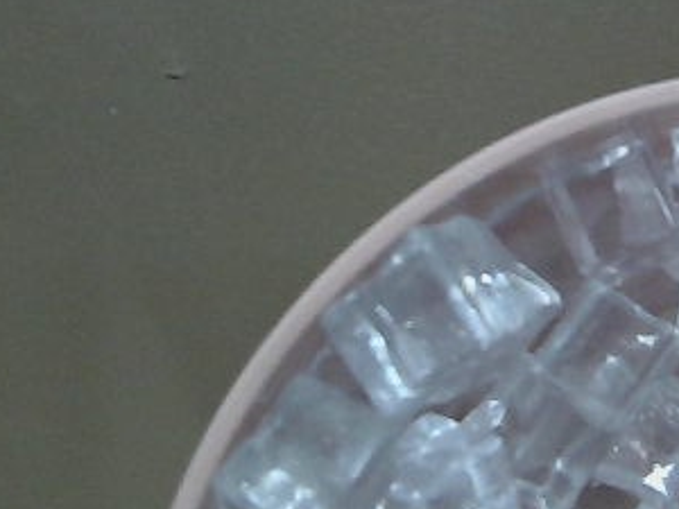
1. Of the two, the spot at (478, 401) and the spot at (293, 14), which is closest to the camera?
the spot at (478, 401)
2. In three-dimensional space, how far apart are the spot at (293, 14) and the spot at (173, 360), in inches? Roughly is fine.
roughly 3in
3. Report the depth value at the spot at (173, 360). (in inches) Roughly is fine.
Depth: 10in.
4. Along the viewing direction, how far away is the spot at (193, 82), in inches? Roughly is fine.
The spot at (193, 82) sits about 10in away.
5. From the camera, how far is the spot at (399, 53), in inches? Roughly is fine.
I'd say 10in.
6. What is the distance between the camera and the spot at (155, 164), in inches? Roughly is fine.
Its depth is about 10in.
